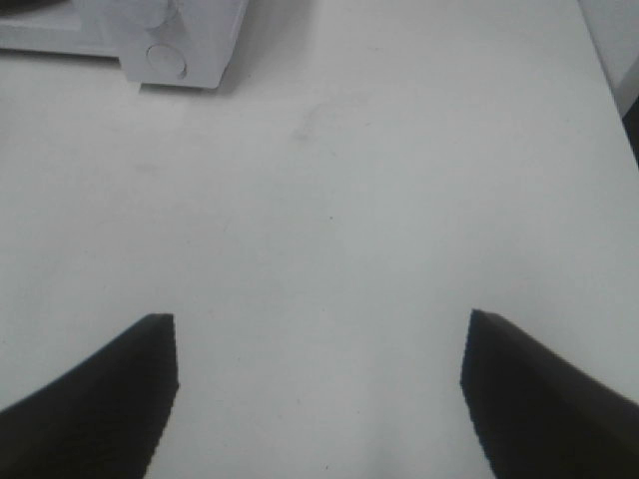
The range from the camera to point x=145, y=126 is 0.486 metres.
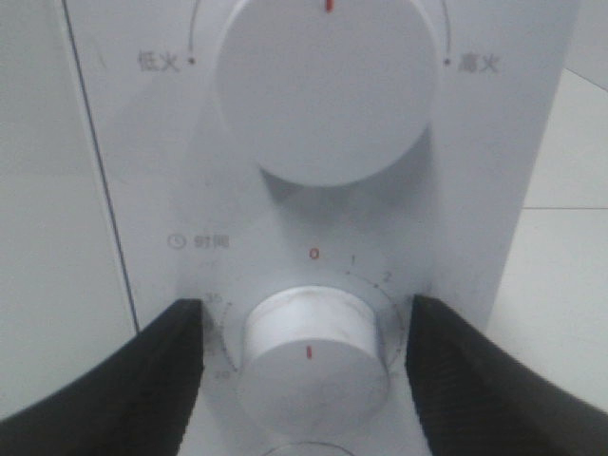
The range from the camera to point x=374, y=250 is 0.116 metres.
